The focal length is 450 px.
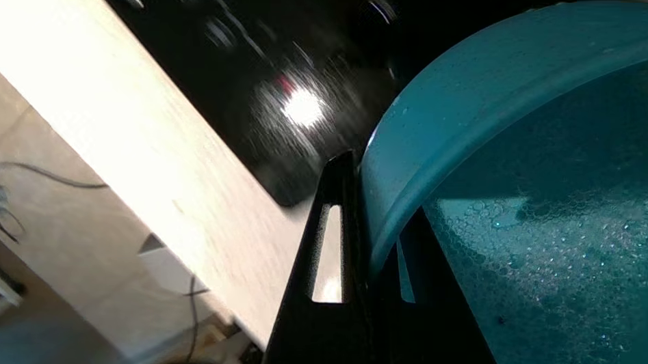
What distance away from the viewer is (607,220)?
7.26 inches

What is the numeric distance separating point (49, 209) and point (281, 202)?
1.392 meters

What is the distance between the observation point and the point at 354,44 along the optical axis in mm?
251

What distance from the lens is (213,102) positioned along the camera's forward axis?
0.274 meters

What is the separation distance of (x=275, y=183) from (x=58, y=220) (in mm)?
1395

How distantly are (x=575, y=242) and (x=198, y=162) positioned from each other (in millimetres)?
216

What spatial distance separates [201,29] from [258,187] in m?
0.102

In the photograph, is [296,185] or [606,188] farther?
[296,185]

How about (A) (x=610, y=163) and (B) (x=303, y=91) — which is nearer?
(A) (x=610, y=163)

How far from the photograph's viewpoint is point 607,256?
18.6 cm

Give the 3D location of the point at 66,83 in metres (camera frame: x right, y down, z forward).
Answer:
(-0.162, -0.062, 0.278)

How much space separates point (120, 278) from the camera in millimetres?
1491

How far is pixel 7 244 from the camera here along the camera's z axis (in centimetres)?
147.4

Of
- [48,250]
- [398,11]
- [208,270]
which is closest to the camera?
[398,11]

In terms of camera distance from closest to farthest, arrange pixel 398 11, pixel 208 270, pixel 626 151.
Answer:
1. pixel 626 151
2. pixel 398 11
3. pixel 208 270

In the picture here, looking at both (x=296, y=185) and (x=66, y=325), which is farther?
(x=66, y=325)

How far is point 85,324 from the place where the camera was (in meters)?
1.602

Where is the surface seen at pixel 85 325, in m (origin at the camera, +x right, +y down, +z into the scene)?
(-0.873, 0.525, 1.605)

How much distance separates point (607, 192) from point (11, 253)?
179.3 centimetres

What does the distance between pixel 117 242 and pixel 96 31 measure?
1.313 meters

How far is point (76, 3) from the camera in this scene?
25.8 cm

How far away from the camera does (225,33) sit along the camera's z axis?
256mm

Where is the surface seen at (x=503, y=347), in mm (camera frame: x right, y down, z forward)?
(75, 69, 186)
